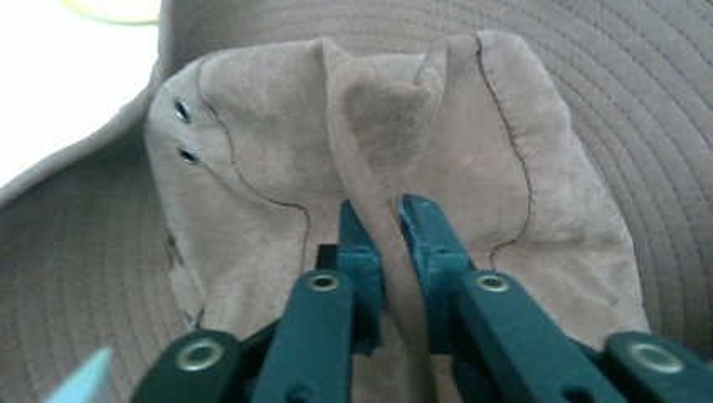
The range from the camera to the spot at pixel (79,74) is 214 mm.
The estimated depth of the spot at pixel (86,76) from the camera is 213 mm.
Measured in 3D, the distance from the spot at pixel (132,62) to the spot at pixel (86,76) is 28 mm.
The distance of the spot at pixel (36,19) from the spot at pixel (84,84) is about 55 mm.
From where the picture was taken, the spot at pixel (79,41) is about 217 mm away.
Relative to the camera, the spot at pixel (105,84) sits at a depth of 212 mm.
